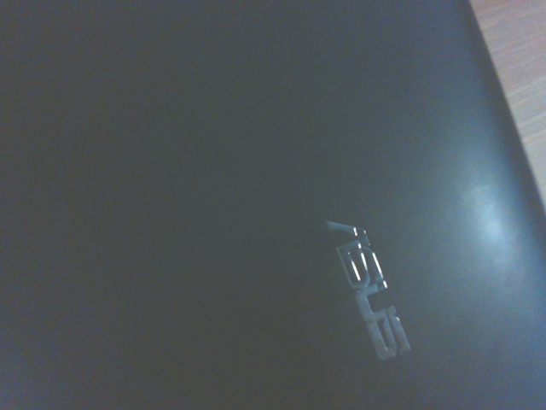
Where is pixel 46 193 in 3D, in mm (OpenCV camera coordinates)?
(-85, -7, 197)

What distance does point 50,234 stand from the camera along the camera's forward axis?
0.197m

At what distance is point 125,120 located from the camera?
0.199 m

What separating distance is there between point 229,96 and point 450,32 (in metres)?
0.092

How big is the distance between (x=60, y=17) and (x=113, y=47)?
0.023m

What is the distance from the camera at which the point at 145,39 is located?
20.2 cm

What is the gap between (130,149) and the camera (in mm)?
199

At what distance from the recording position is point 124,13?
0.664 feet

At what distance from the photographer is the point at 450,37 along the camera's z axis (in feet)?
0.685

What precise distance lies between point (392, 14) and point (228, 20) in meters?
0.065

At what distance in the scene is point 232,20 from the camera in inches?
8.06

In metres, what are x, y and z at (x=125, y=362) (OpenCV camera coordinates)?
(-0.054, 0.057, 0.195)

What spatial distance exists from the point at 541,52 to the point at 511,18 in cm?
1.8

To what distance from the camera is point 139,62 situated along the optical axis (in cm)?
20.1
